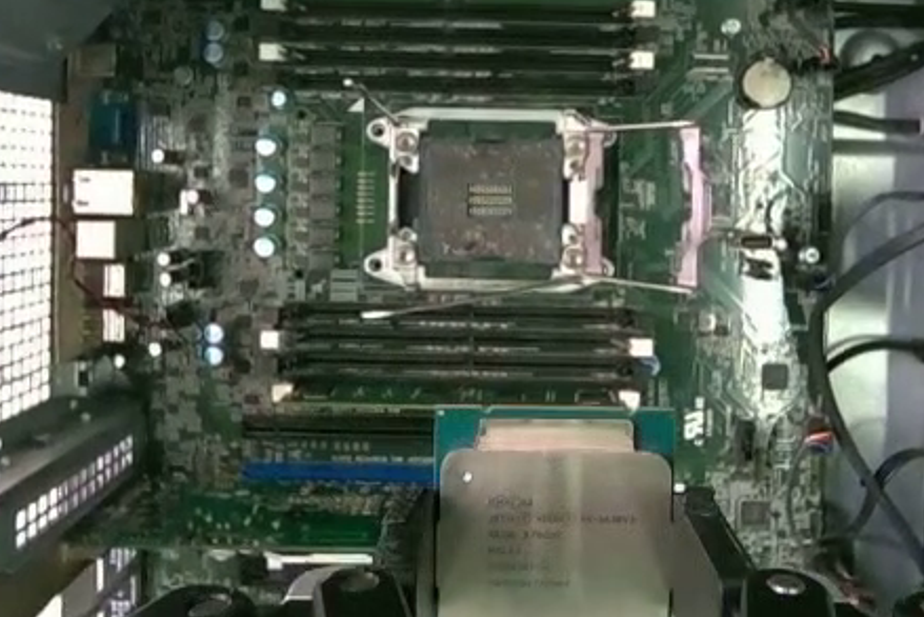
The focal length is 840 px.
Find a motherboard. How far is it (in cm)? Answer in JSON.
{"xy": [434, 194], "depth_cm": 34.7}
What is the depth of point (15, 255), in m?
0.286
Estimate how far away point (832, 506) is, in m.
0.367
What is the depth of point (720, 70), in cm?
35.1
